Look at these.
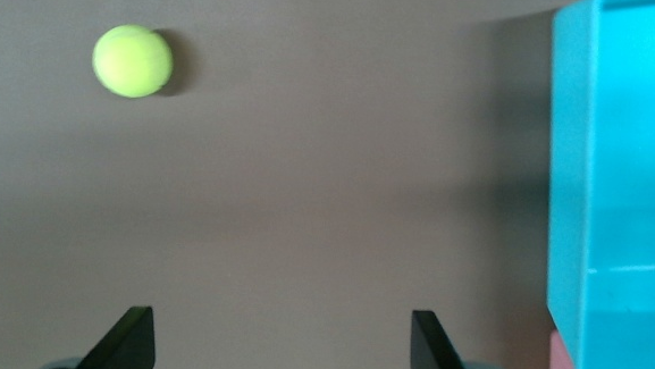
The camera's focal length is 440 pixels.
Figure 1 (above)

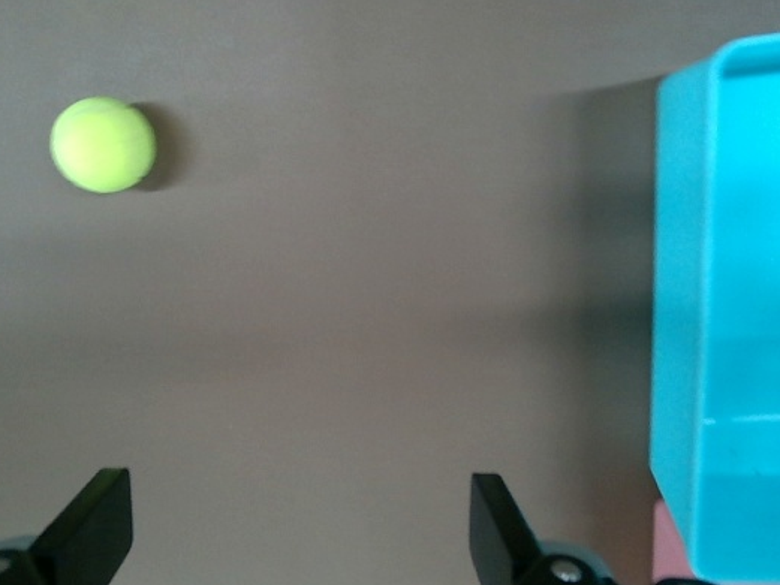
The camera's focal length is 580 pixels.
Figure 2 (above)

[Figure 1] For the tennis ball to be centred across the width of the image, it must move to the right.
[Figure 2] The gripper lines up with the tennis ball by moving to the left.
